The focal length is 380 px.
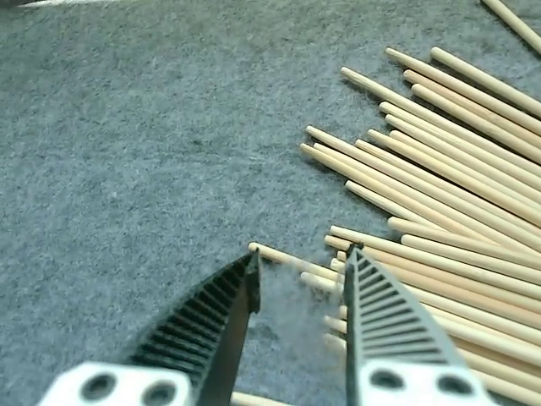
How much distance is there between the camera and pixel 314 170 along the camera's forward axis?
0.691 feet

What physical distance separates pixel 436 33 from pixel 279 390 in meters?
0.217

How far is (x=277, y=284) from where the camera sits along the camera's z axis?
0.617ft

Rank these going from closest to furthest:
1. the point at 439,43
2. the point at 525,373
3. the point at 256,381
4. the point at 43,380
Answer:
the point at 525,373, the point at 256,381, the point at 43,380, the point at 439,43

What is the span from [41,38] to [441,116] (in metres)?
0.341

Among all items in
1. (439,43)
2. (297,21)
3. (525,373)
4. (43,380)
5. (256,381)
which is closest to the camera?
(525,373)

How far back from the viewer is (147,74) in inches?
11.12

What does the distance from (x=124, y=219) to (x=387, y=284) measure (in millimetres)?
171

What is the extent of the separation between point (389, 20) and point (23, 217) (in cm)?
27.0

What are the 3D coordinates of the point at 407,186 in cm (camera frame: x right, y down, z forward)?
(6.8, -0.8, 18.9)

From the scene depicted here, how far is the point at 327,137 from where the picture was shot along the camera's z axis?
0.696ft

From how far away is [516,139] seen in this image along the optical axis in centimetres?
18.4

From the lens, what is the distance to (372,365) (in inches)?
3.14

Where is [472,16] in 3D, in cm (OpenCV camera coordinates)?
(12.1, -11.1, 22.9)

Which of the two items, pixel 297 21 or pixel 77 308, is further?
pixel 297 21

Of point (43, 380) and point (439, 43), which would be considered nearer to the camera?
point (43, 380)

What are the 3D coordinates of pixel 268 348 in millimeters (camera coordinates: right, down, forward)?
(-1, 68, 176)

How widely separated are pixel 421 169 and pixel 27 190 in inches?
9.90

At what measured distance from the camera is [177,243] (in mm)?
214

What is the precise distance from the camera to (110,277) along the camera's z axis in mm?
215

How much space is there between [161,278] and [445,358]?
15.8cm

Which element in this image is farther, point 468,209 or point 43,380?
point 43,380

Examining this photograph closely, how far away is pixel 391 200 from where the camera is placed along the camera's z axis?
0.188 metres
